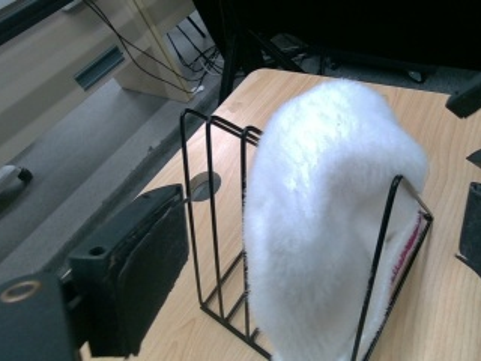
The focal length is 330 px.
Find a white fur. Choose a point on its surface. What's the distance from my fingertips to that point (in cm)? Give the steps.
Where the fingertips would meet: pixel (316, 202), depth ≈ 11.4 cm
White fur: pixel (335, 149), depth ≈ 13.5 cm
Forward = object depth - fingertip depth = 13.5 - 11.4 = 2.1 cm
Right of the fingertips ≈ 1.0 cm
Down from the fingertips ≈ -2.0 cm
Total distance = √(forward² + right² + down²) = √(2.1² + 1.0² + (-2.0)²) = 3.1 cm
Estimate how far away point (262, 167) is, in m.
0.144
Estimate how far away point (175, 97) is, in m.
1.627
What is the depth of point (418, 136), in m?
0.396
